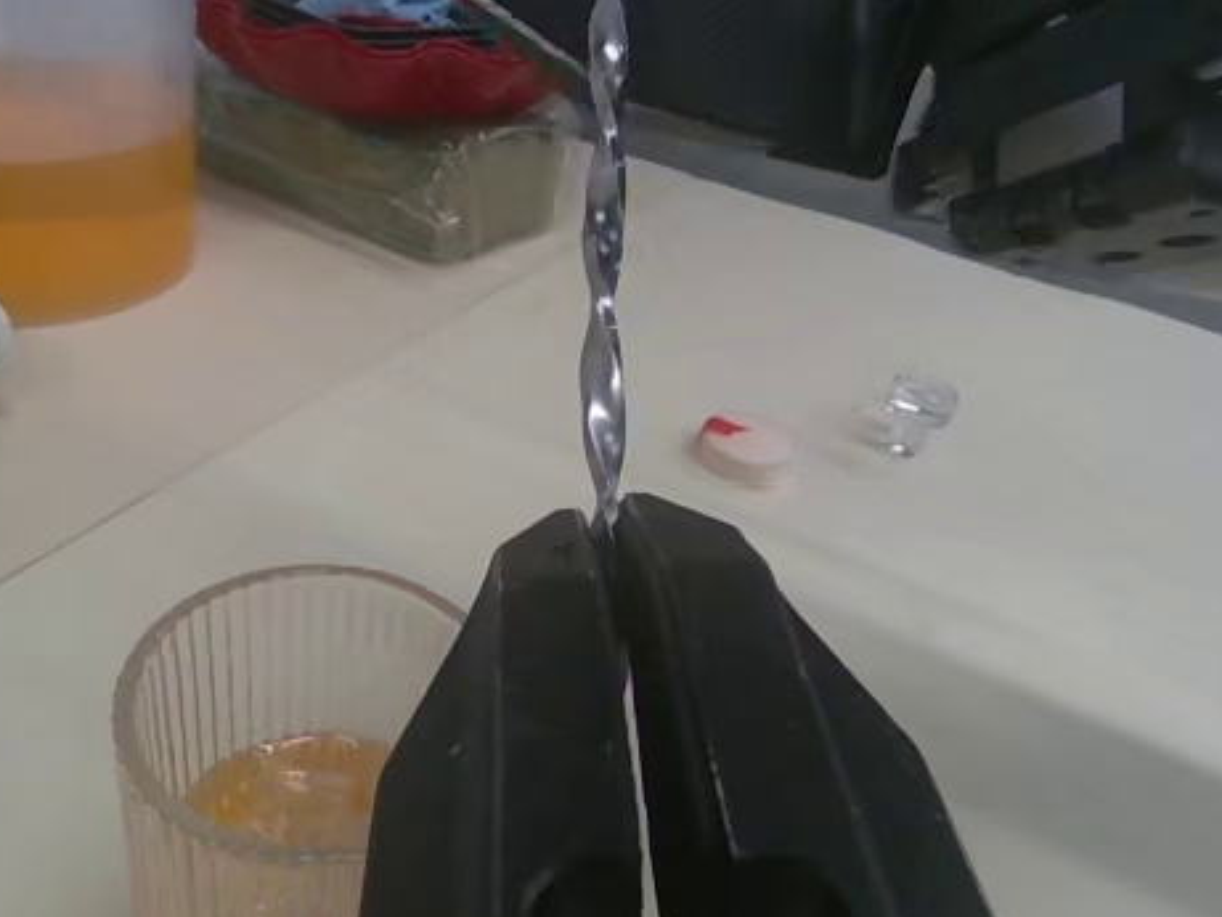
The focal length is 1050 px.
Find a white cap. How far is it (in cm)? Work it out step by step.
Location: (743, 449)
Edge pixels: (698, 440), (789, 458)
Size in pixels = √((789 − 698)² + (458 − 440)²) = 93 px
Physical size ≈ 3.7 cm
Depth = focal length × physical size ÷ size in pixels = 1050 × 3.7 ÷ 93 = 41.8 cm
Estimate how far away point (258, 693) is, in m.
0.208
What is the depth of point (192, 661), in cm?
19.2
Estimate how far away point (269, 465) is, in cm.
38.6
